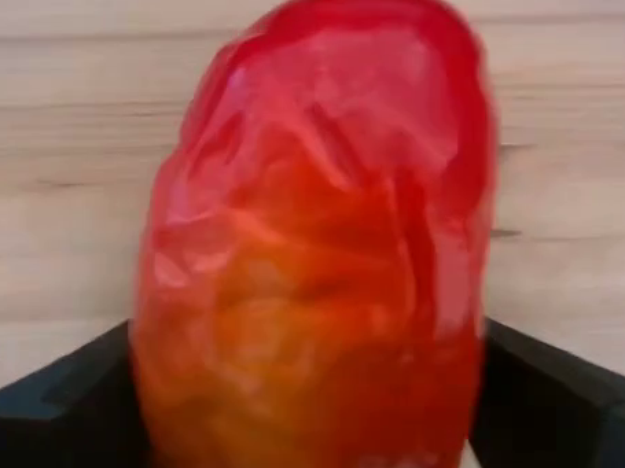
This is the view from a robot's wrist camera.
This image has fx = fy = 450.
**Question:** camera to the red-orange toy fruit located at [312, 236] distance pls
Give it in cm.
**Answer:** 6.1 centimeters

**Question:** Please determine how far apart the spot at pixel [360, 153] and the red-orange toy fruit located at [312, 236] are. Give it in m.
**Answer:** 0.014 meters

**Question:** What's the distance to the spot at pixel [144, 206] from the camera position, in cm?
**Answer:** 11.4 centimeters

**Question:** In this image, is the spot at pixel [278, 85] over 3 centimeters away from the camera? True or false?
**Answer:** true

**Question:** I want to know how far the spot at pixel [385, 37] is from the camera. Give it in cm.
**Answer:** 6.8 centimeters

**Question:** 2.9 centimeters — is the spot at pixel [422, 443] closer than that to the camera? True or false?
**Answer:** false

